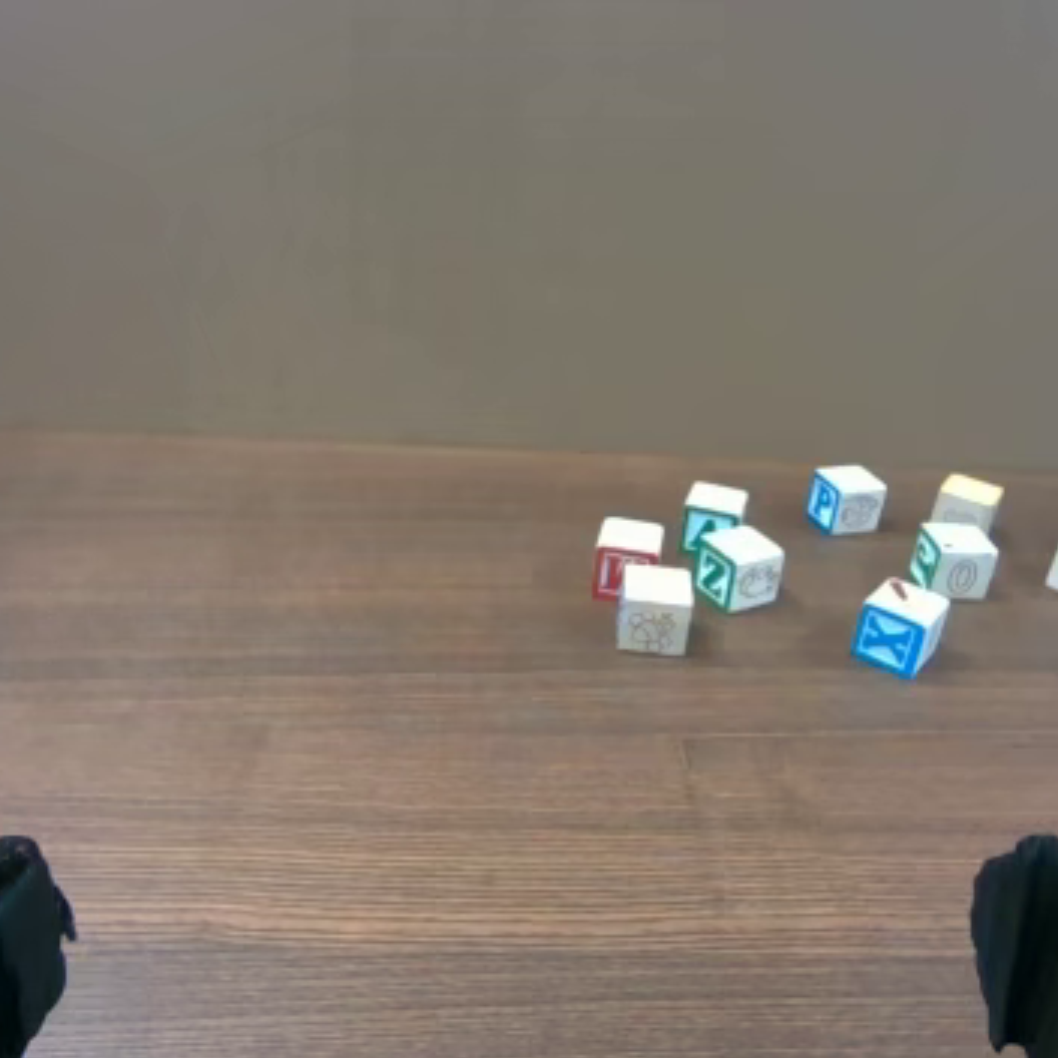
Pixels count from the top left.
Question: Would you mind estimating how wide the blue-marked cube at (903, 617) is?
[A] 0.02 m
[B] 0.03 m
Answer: [B]

